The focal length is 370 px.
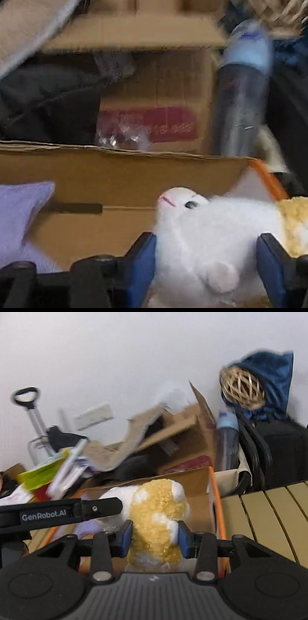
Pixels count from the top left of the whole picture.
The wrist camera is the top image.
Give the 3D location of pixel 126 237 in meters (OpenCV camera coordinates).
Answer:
(-0.025, 0.071, 0.315)

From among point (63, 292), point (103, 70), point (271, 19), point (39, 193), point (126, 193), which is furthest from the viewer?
point (271, 19)

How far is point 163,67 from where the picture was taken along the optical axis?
463 mm

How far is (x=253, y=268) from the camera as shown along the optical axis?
0.143m

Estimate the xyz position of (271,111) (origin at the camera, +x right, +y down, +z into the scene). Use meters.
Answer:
(0.161, -0.059, 0.497)

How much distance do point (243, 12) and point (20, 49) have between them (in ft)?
1.672

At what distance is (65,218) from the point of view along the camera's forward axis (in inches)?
12.28

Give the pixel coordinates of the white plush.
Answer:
(206, 242)

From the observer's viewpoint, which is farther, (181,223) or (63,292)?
(181,223)

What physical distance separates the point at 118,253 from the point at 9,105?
0.156 m

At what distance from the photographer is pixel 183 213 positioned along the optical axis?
160 millimetres

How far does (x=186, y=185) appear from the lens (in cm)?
33.9

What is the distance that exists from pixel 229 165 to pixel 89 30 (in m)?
0.209

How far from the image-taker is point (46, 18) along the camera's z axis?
366 mm

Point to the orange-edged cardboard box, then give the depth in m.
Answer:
(71, 167), 0.293 m

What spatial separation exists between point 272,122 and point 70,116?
286 millimetres

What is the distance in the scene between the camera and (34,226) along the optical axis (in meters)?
0.296

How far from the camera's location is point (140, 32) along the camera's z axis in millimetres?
390

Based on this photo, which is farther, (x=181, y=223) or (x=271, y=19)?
(x=271, y=19)
